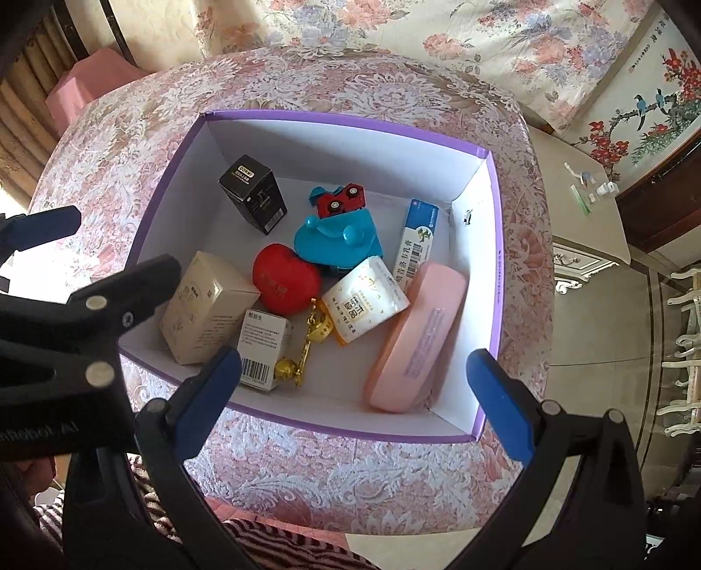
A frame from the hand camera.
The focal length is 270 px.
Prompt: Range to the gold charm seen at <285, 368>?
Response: Approx. 0.218m

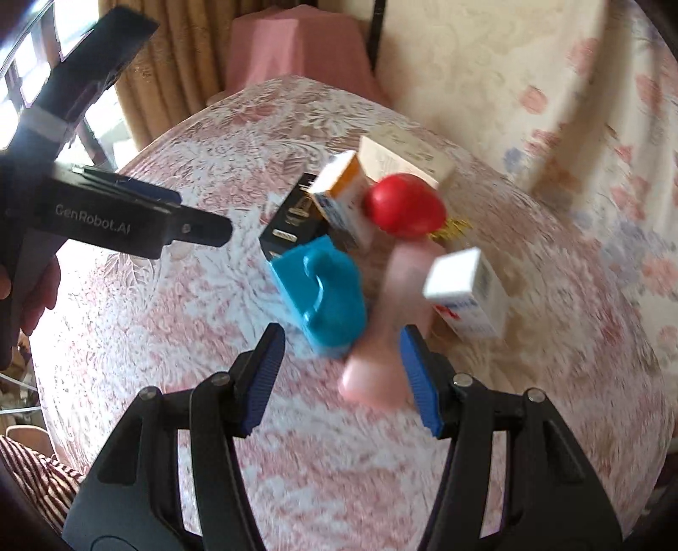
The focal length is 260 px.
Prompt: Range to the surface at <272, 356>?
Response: Approx. 0.096m

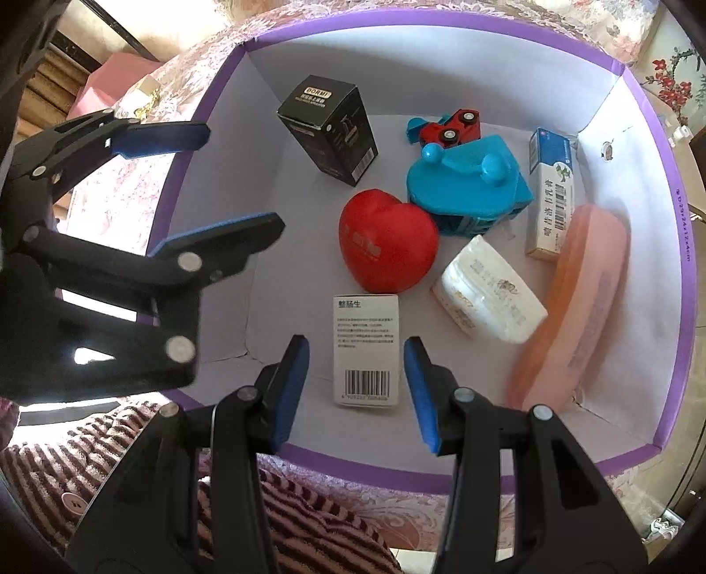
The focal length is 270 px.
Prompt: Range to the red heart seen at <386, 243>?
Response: Approx. 0.156m

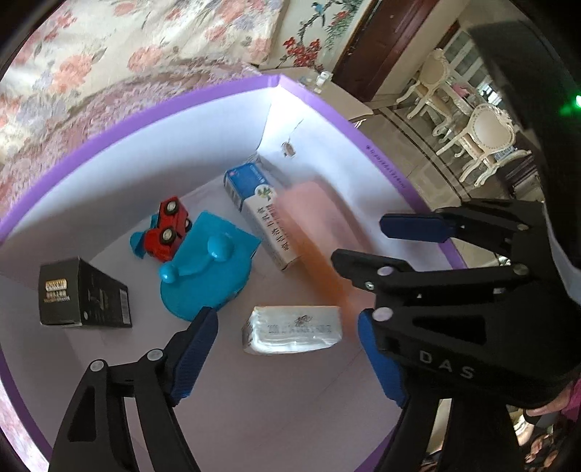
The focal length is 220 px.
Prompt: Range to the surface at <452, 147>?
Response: Approx. 2.249m

